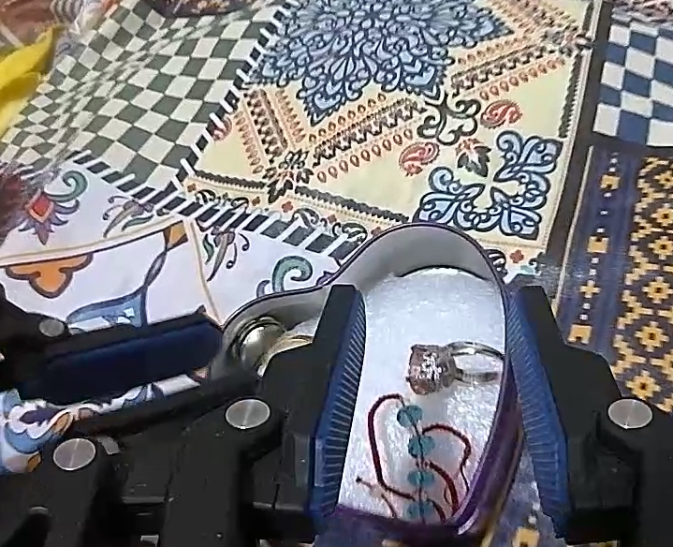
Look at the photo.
estimated 3D distance, the spot at (664, 24) to the spot at (424, 171) = 6.3 inches.
depth at the spot at (143, 269) = 10.0 inches.
the spot at (349, 3) distance from the spot at (406, 538) = 10.3 inches.
the spot at (664, 24) range from camera = 9.7 inches.
the spot at (575, 79) z distance from camera = 9.1 inches.
